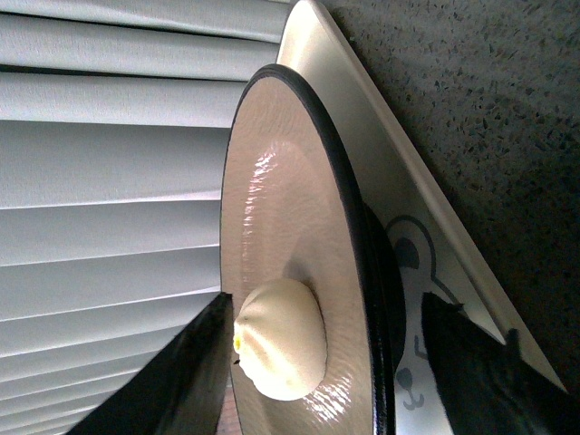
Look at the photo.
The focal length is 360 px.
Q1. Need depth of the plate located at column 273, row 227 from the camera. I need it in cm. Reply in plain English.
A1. Measured from the camera, the plate located at column 273, row 227 is 24.0 centimetres away.

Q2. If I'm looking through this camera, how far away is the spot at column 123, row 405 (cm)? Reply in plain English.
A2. Along the camera's viewing axis, the spot at column 123, row 405 is 6.4 centimetres out.

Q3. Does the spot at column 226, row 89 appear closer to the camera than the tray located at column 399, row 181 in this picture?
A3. No.

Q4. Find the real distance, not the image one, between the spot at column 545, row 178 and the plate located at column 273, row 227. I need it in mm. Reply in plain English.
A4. The distance from the spot at column 545, row 178 to the plate located at column 273, row 227 is 167 millimetres.

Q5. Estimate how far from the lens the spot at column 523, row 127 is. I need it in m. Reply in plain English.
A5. Looking through the camera, the spot at column 523, row 127 is about 0.097 metres away.

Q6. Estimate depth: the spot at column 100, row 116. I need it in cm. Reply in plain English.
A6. The spot at column 100, row 116 sits 28.4 centimetres from the camera.

